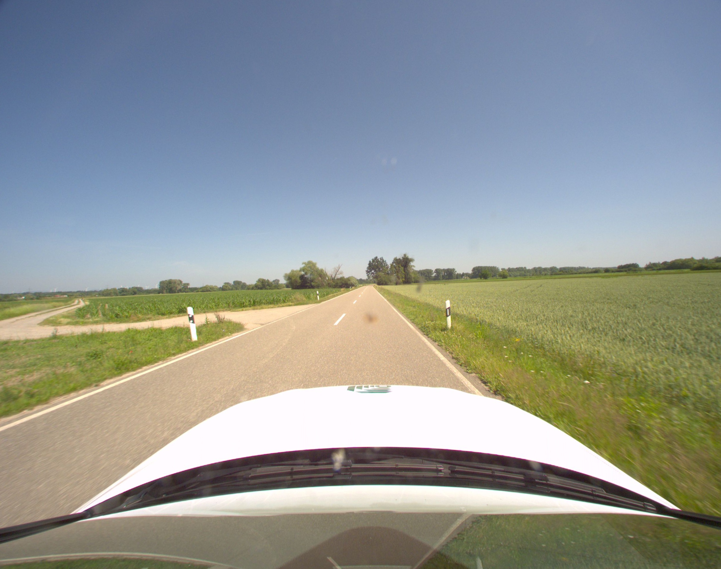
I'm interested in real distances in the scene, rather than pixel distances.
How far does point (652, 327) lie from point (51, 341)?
778 inches

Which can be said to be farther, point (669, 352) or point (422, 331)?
point (422, 331)

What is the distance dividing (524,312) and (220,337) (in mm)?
10676

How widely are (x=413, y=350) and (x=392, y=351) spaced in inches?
17.9

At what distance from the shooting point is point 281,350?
20.8 ft

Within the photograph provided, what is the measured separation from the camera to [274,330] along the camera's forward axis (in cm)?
928

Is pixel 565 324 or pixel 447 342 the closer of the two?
pixel 447 342

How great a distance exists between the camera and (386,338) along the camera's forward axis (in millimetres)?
7448

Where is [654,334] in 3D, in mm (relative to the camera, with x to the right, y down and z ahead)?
(6098, 1067, 5700)

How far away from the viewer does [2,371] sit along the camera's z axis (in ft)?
22.9

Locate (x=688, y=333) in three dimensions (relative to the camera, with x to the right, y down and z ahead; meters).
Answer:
(6.89, 1.06, 5.77)

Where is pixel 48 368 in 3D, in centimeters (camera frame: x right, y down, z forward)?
(-828, 221, 705)

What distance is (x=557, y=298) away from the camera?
17393 millimetres

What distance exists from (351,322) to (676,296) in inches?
721

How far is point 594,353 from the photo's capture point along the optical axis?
4.77 m

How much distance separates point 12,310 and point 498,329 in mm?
47664

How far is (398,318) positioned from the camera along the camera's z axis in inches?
464

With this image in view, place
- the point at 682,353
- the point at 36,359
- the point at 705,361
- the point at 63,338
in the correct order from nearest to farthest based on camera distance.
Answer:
the point at 705,361, the point at 682,353, the point at 36,359, the point at 63,338

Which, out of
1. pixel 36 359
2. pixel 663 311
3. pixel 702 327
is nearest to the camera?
pixel 702 327

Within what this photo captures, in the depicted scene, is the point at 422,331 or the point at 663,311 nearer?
the point at 422,331

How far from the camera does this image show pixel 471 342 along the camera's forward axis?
6.36 meters

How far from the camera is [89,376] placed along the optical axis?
15.1ft

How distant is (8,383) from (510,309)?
49.0 ft
